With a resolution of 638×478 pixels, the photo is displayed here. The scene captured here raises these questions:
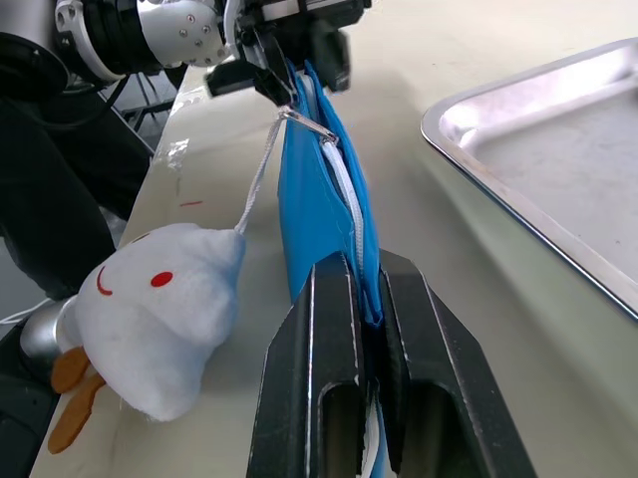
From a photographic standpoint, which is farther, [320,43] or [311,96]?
[320,43]

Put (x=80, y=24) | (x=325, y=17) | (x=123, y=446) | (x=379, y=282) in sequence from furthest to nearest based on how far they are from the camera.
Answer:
(x=80, y=24) → (x=325, y=17) → (x=123, y=446) → (x=379, y=282)

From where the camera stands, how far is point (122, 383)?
0.125 m

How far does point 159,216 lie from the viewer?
25.8 centimetres

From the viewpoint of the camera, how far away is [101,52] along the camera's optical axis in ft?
0.935

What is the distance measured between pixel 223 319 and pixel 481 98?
0.207 m

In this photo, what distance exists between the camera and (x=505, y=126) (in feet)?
0.809

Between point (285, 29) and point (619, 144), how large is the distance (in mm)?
196

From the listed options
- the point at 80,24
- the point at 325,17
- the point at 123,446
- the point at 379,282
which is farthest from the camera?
the point at 80,24

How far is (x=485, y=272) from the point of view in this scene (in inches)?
6.62

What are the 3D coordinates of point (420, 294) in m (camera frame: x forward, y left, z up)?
(0.071, -0.018, -0.011)

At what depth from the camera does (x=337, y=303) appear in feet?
0.227

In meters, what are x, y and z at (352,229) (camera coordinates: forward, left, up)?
(0.087, -0.007, 0.001)

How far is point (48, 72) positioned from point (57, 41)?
0.023 meters

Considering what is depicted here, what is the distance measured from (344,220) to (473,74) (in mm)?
294

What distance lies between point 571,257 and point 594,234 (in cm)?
3.4

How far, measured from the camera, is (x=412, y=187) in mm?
223

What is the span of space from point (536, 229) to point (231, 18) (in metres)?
0.190

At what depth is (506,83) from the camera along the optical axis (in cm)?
24.7

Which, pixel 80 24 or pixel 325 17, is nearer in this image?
pixel 325 17

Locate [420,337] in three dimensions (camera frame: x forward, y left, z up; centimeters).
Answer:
(6.4, -1.6, -1.7)

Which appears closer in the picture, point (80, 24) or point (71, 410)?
point (71, 410)

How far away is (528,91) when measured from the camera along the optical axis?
0.818 feet
